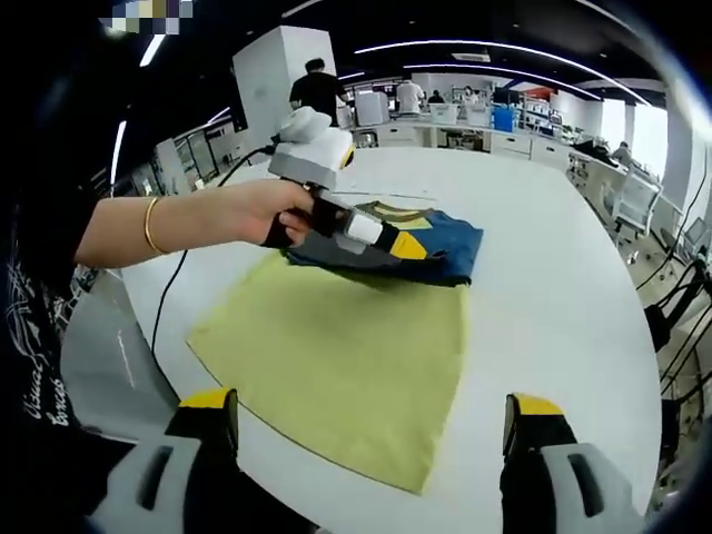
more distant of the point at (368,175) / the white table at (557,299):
The point at (368,175)
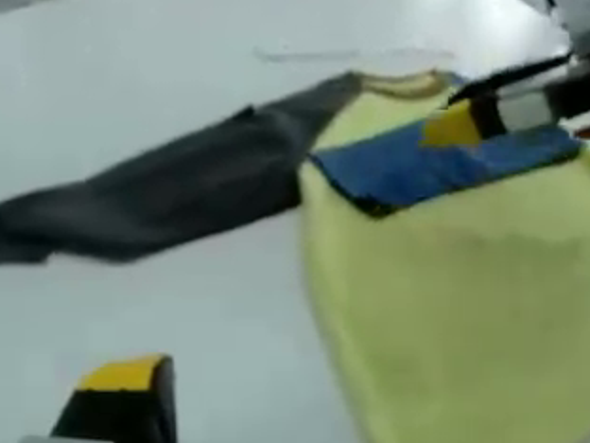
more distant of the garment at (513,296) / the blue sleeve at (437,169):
The blue sleeve
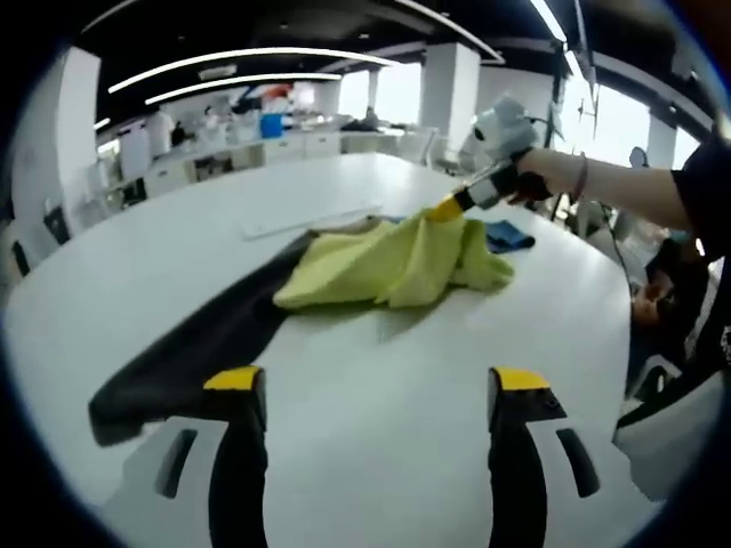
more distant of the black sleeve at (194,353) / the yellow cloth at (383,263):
The yellow cloth
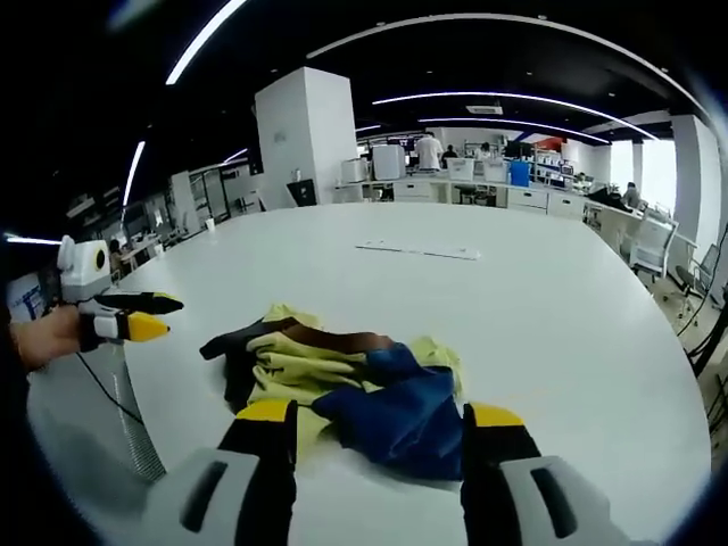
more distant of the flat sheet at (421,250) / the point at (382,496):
The flat sheet at (421,250)
